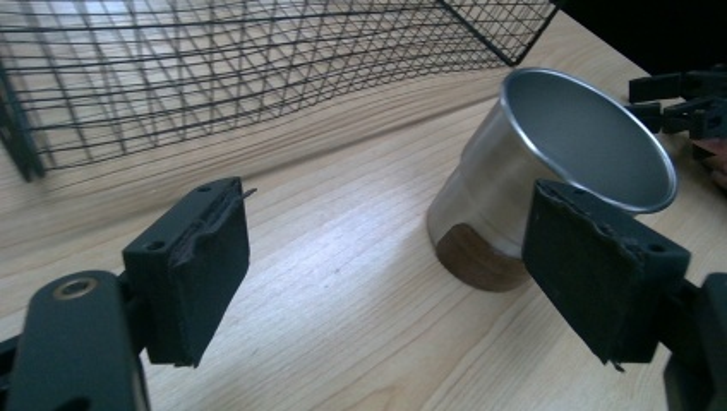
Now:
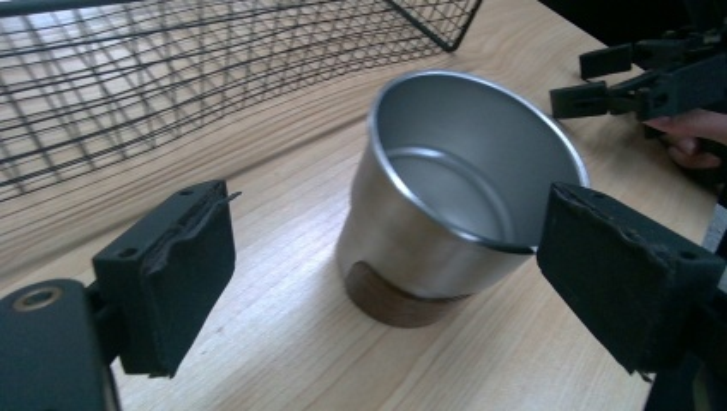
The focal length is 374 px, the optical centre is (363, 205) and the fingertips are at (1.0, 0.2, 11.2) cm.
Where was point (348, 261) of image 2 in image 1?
[446, 225]
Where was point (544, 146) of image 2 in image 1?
[631, 142]
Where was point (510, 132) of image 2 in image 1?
[599, 130]
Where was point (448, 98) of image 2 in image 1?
[552, 95]
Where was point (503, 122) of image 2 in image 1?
[595, 121]
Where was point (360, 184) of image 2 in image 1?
[483, 151]
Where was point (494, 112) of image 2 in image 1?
[589, 111]
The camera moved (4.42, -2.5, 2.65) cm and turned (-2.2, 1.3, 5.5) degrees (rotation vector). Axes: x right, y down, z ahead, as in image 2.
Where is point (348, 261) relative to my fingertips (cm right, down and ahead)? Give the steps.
In image 1: (446, 225)
Lens distortion: small
Without the rotation = (446, 225) rotated by (2.2, -1.3, -5.5) degrees = (438, 203)
Disparity in x = 438 - 348 = 90 px
Pixels from centre = 438 - 363 = 75 px
Depth = (focal length * move right - pixels from centre * move ahead) / disparity = (374 * 4.42 - 75 * 2.65) / 90 = (1653.08 - 198.75) / 90 = 1454.33 / 90 = 16.2 cm
Right of the camera = (x - centre x) * depth / focal length = (348 - 363) * 16.2 / 374 = -0.6 cm
Down from the camera = (y - centre y) * depth / focal length = (261 - 205) * 16.2 / 374 = 2.4 cm
Offset = (right, down, depth) - fingertips = (-0.6, 2.4, 16.2) - (1.0, 0.2, 11.2) = (-1.6, 2.2, 5.0) cm
Would the fingertips close on that exact spot? no
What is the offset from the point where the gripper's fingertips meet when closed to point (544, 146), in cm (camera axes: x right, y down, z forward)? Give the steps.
In image 1: (631, 142)
Lens distortion: small
Without the rotation = (631, 142) rotated by (2.2, -1.3, -5.5) degrees = (613, 103)
Disparity in x = 613 - 544 = 69 px
Pixels from centre = 613 - 363 = 250 px
Depth = (focal length * move right - pixels from centre * move ahead) / disparity = (374 * 4.42 - 250 * 2.65) / 69 = (1653.08 - 662.5) / 69 = 990.58 / 69 = 14.4 cm
Right of the camera = (x - centre x) * depth / focal length = (544 - 363) * 14.4 / 374 = 7.0 cm
Down from the camera = (y - centre y) * depth / focal length = (146 - 205) * 14.4 / 374 = -2.3 cm
Offset = (right, down, depth) - fingertips = (7.0, -2.3, 14.4) - (1.0, 0.2, 11.2) = (6.0, -2.5, 3.2) cm
Would the fingertips close on that exact spot? no
